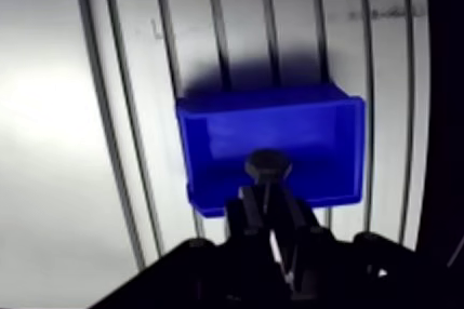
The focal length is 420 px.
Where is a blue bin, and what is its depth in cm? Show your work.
Position in the image: (303, 122)
Endpoints: (185, 157), (364, 141)
Apparent span = sqrt((364 - 185)^2 + (157 - 141)^2) = 180 px
Physical span: about 17.0 cm
Depth = focal length * physical span / apparent span = 420 * 17.0 / 180 = 39.7 cm
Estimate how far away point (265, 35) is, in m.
0.388
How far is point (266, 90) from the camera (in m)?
0.397
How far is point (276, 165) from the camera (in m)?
0.164
